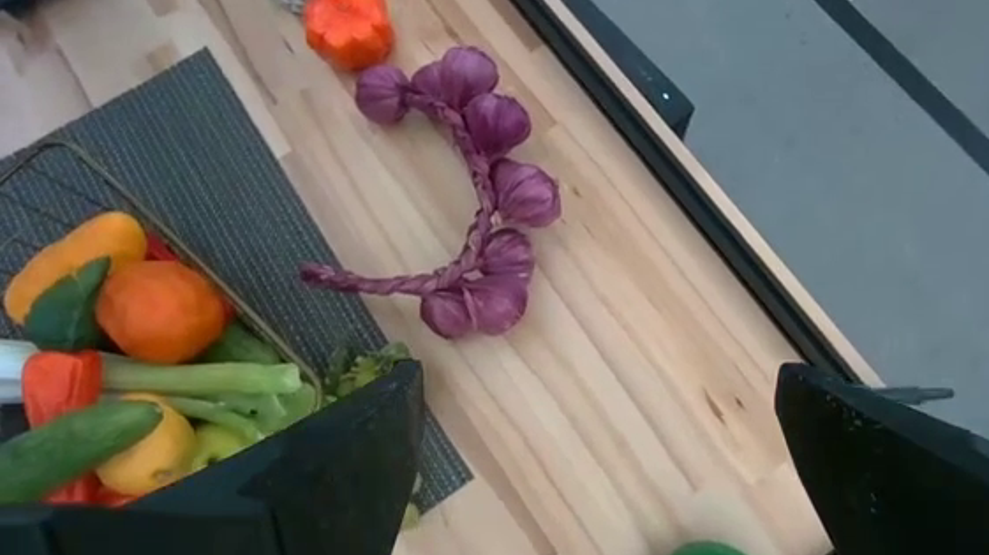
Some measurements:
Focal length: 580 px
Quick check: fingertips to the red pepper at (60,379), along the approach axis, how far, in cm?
Around 23.1 cm.
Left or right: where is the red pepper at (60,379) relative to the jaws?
Left.
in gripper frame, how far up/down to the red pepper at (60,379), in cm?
Down 13.3 cm.
